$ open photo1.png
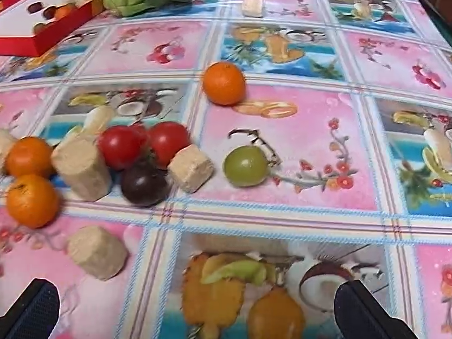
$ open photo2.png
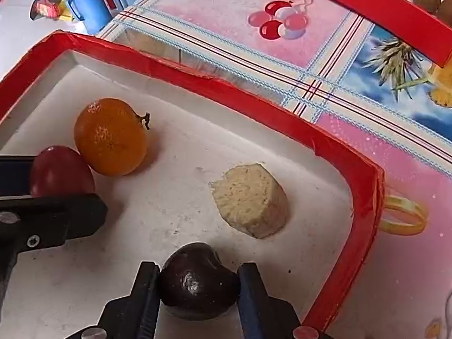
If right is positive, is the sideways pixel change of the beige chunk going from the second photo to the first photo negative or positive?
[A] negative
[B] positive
[A]

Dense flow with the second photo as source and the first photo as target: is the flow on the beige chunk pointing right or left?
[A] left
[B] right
[A]

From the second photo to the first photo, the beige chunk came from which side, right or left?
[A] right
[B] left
[A]

